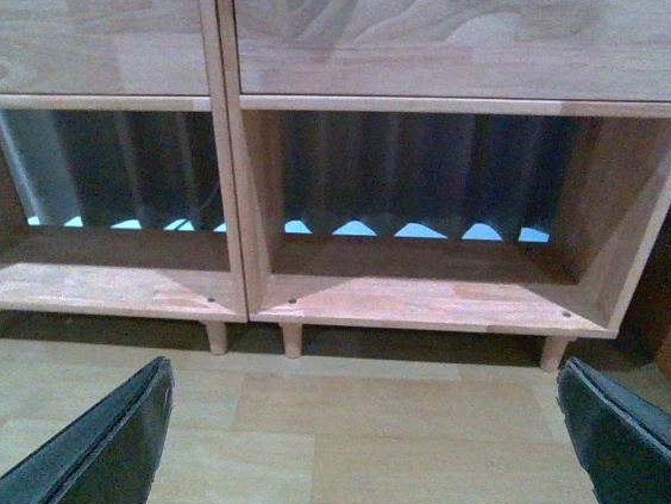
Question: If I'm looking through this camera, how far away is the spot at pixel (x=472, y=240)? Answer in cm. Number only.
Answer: 102.4

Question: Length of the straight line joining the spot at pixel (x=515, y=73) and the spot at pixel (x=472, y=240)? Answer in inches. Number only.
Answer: 19.6

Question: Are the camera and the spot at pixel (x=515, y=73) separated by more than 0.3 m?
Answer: Yes.

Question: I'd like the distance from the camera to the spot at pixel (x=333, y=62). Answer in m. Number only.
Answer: 0.580

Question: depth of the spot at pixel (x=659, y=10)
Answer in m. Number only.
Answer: 0.532

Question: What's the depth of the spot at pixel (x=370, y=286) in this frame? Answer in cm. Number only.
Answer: 89.7

